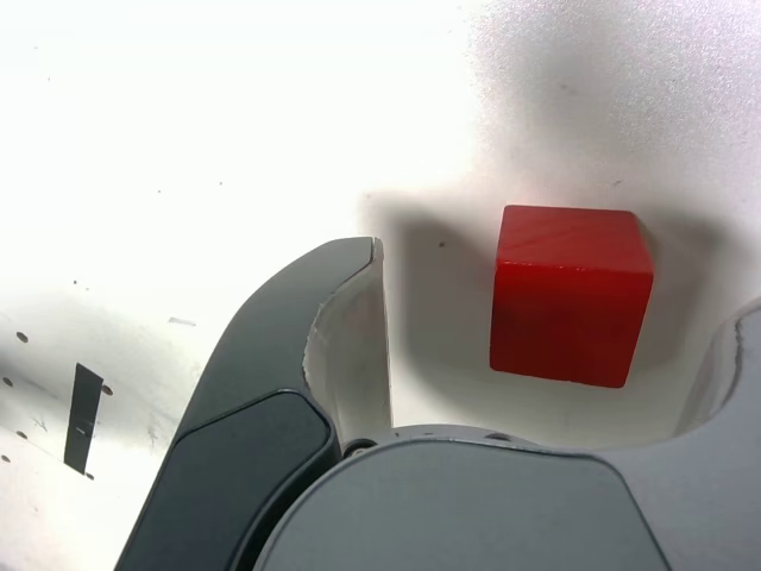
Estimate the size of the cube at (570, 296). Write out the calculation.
True size ~ 5.5 cm
Edge pixels: (559, 379), (583, 209)
Size in pixels = sqrt((583 - 559)**2 + (379 - 209)**2) = 172 px
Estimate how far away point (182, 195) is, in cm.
20.0
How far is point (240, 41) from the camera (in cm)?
15.8
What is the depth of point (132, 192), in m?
0.208
